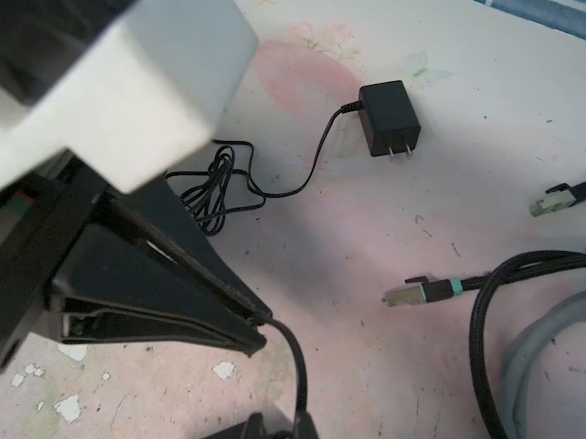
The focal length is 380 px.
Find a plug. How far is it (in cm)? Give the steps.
Location: (389, 122)
Edge pixels: (379, 83), (398, 152)
Size in pixels = √((398 − 379)² + (152 − 83)²) = 72 px
Physical size ≈ 5.4 cm
Depth = focal length × physical size ÷ size in pixels = 380 × 5.4 ÷ 72 = 28.5 cm
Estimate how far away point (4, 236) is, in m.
0.10
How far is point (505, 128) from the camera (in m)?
0.30
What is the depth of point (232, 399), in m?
0.22
